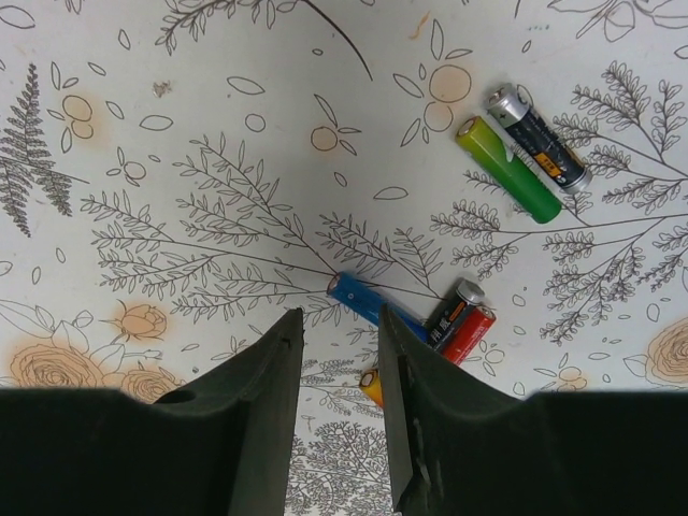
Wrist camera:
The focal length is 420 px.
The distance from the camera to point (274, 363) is 9.4 cm.
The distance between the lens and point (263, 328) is 17.4 cm.
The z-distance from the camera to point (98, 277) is 16.2 cm.
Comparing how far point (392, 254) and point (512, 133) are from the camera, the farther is point (392, 254).
